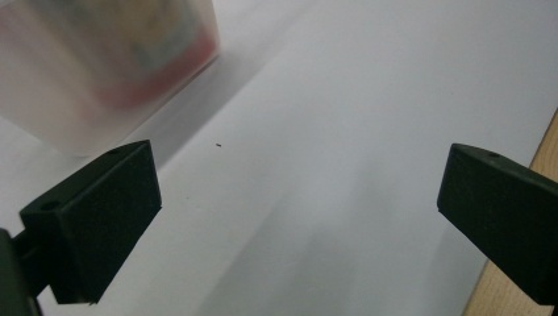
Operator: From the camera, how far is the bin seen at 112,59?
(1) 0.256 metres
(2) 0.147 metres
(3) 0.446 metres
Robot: 2
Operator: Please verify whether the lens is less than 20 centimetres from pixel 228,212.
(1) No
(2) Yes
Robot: 2
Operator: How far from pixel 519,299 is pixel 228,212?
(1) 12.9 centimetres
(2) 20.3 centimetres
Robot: 1
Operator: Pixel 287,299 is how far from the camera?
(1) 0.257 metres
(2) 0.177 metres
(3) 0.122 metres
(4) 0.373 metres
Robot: 3
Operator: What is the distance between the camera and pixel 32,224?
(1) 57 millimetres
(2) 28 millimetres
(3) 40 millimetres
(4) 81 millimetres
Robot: 1
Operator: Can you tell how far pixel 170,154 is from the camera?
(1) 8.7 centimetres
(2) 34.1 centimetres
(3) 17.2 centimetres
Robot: 3
